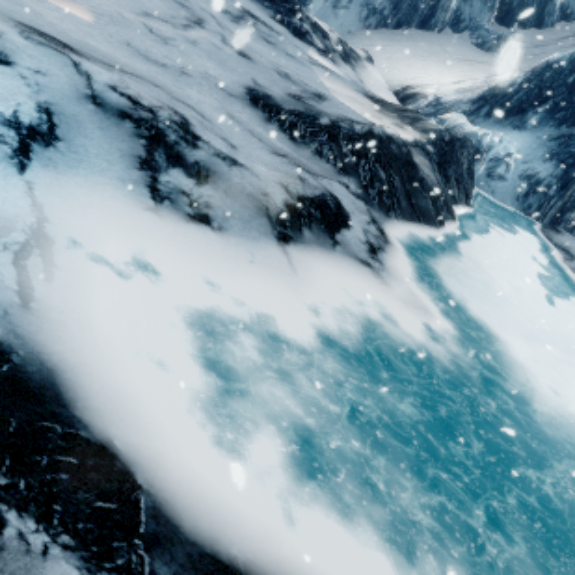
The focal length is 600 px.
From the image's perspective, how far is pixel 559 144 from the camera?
2434 cm

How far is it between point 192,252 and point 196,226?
533 mm

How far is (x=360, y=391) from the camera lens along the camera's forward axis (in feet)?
22.8

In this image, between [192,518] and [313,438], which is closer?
[192,518]

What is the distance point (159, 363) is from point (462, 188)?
14.4 m

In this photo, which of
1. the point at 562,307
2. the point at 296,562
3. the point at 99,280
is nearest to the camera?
the point at 296,562

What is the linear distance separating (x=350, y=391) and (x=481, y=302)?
259 inches

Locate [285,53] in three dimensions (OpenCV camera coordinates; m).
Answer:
(-0.23, -7.35, 19.32)

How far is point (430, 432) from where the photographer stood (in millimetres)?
7277

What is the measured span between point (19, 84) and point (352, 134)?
7.57 meters

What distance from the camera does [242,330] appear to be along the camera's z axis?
6367mm

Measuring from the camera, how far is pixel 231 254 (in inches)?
284

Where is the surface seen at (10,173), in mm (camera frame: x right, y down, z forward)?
(-2767, -1125, 5597)

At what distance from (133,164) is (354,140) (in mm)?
6558

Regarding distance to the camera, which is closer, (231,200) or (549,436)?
(231,200)

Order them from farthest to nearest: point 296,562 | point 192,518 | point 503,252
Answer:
point 503,252 → point 296,562 → point 192,518

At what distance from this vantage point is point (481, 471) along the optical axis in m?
7.30

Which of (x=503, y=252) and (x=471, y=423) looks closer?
(x=471, y=423)

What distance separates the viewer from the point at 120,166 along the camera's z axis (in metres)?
7.03

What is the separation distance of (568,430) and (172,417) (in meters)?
7.48

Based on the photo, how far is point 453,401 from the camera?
825 centimetres

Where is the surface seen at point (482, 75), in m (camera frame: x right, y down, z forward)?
(8.49, -9.51, 29.13)

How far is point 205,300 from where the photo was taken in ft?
20.7
